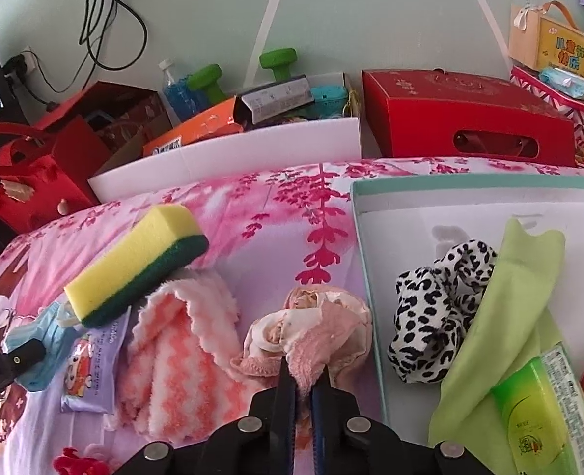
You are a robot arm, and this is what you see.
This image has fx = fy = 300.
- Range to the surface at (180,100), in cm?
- About 56 centimetres from the camera.
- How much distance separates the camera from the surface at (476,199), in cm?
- That's 23 centimetres.
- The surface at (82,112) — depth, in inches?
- Maybe 17 inches.
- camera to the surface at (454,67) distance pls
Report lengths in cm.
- Looks like 51 centimetres.
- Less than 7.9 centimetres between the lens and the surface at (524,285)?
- No
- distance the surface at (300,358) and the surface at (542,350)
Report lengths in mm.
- It comes to 145 millimetres.
